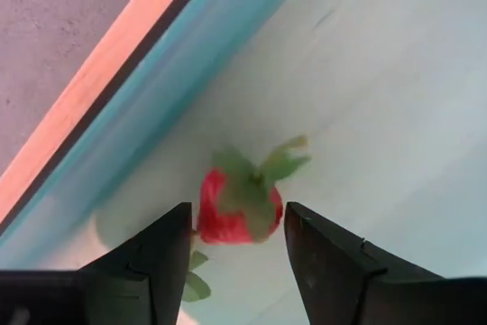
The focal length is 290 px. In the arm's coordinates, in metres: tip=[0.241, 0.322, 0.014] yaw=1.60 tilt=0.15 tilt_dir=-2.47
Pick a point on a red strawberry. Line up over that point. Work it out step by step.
Red strawberry: at (242, 203)
Going straight down, the gripper lands at: (240, 205)
Gap right in the picture ≈ 0.001 m
Gap up in the picture ≈ 0.000 m
Picture right, in the arm's axes = (cos(yaw), sin(yaw)) = (cos(1.60), sin(1.60)) = (-0.029, 1.000)
Picture up, in the arm's axes = (-sin(yaw), cos(yaw)) = (-1.000, -0.029)
Move = gap right × picture right + gap up × picture up = 0.001 × (-0.029, 1.000) + 0.000 × (-1.000, -0.029) = (0.000, 0.001) m
Goal = tip + move = (0.241, 0.322) + (0.000, 0.001) = (0.241, 0.323) m
Length of the move = √(0.000² + 0.001²) = 0.001 m
Lined up already (within 0.02 m)? 0.001 < 0.02, so yes
